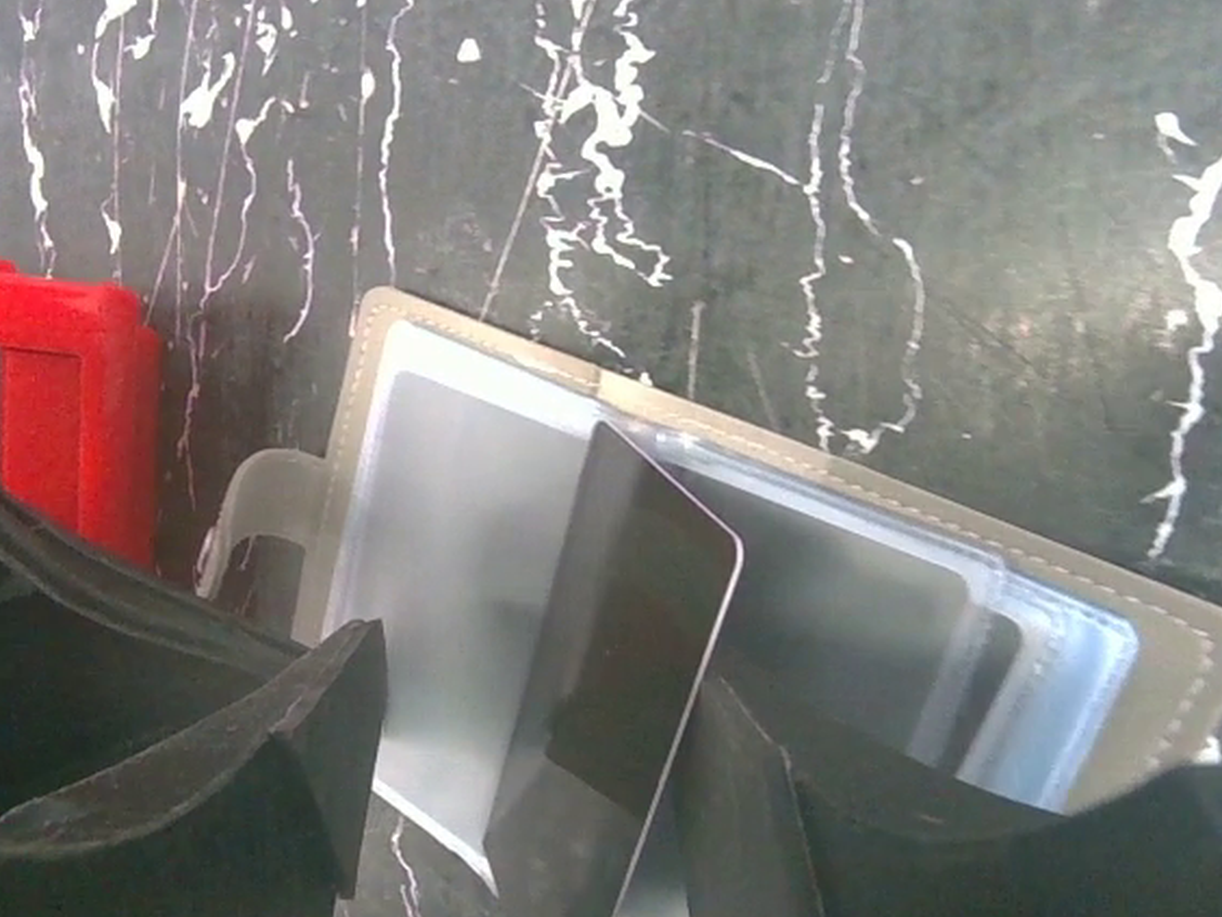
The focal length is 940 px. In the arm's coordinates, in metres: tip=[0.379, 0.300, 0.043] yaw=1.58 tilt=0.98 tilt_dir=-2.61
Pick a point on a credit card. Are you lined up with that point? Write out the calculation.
Credit card: pixel (631, 642)
Spot straight below the gripper: (568, 628)
Error right in the image ≈ 0.017 m
Error up in the image ≈ 0.002 m
Image right, in the arm's axes = (cos(yaw), sin(yaw)) = (cos(1.58), sin(1.58)) = (-0.009, 1.000)
Image up, in the arm's axes = (-sin(yaw), cos(yaw)) = (-1.000, -0.009)
Move = error right * image right + error up * image up = 0.017 * (-0.009, 1.000) + 0.002 * (-1.000, -0.009) = (-0.002, 0.017) m
Goal = tip + move = (0.379, 0.300) + (-0.002, 0.017) = (0.377, 0.317) m
Distance to move = sqrt((-0.002)^2 + 0.017^2) = 0.017 m
Lined up (within 0.02 m)? 0.017 < 0.02, so yes
